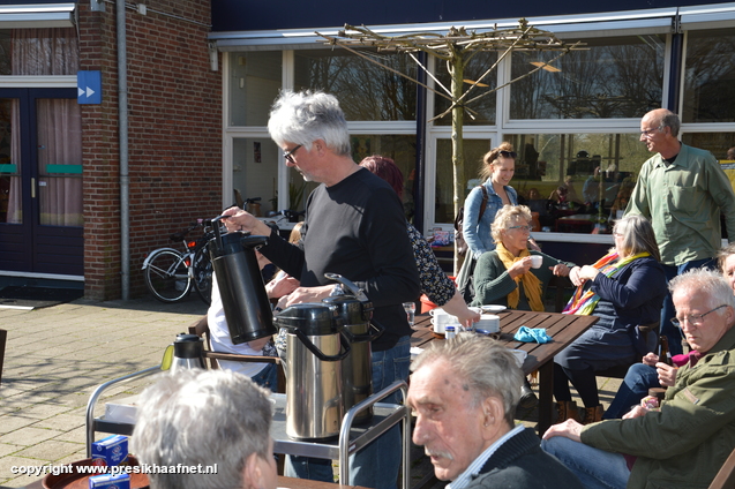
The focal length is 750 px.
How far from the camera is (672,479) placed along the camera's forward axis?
263 cm

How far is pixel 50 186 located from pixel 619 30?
24.8 ft

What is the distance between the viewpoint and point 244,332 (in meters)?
2.66

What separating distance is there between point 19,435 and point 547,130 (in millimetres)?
7071

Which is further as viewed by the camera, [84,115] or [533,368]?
[84,115]

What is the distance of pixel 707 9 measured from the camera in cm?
825

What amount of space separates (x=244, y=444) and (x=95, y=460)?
3.08 feet

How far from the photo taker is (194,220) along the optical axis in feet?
35.1

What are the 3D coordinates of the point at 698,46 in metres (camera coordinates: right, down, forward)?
(3.83, -2.29, 8.71)

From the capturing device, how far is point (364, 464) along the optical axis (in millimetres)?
2695

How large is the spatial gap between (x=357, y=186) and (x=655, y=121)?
346 centimetres

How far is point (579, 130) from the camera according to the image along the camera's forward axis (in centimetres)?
930

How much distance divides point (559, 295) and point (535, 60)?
4.67 m

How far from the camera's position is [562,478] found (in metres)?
1.70

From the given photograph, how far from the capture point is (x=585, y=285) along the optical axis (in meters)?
4.96

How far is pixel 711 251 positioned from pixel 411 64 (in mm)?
5616

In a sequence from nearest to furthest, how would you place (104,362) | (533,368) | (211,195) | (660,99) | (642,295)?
(533,368)
(642,295)
(104,362)
(660,99)
(211,195)

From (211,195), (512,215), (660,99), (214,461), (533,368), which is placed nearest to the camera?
(214,461)

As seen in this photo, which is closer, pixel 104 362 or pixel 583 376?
pixel 583 376

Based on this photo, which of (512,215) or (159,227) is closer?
(512,215)

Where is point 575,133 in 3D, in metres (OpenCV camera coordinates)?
(2.58, -1.38, 9.36)

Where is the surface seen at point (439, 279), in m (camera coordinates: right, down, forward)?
(0.30, 0.15, 3.20)

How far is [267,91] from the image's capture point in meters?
11.2
